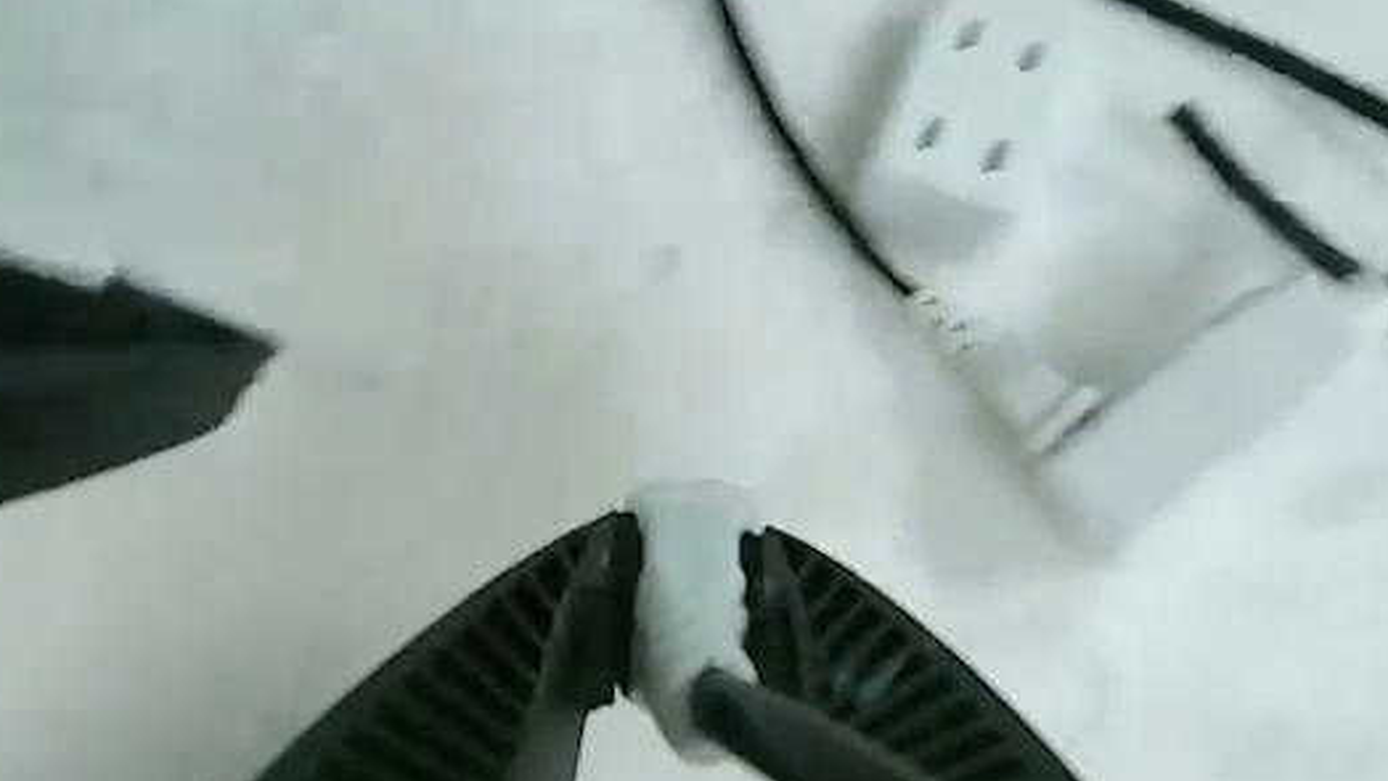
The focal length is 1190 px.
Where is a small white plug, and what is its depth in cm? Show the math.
Location: (684, 631)
Endpoints: (633, 623), (747, 621)
Span in pixels = √((747 − 633)² + (623 − 621)²) = 114 px
Real span ≈ 1.2 cm
Depth = focal length × real span / span in pixels = 1190 × 1.2 / 114 = 12.5 cm
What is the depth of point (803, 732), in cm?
8.6
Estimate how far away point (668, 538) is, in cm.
13.3
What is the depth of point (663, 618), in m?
0.123
